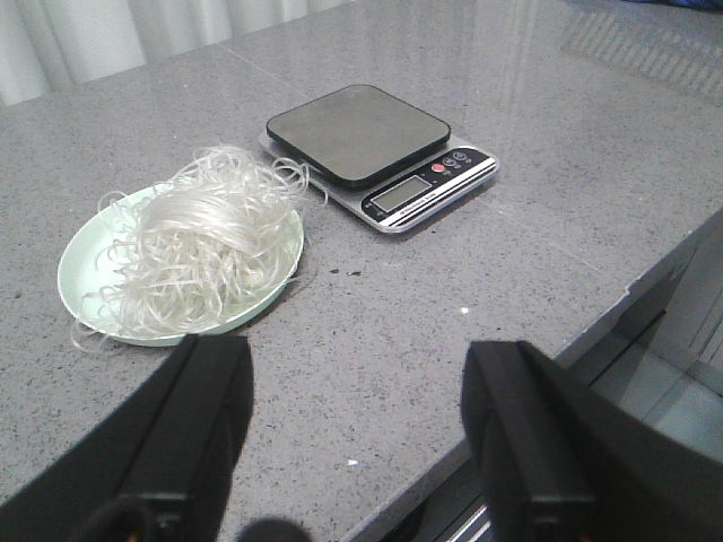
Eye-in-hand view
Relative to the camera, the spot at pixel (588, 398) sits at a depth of 3.4 inches.
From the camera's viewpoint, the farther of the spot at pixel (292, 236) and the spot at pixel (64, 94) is the spot at pixel (64, 94).
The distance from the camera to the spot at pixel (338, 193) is 18.6 inches.
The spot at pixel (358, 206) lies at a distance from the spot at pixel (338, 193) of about 1.0 inches.
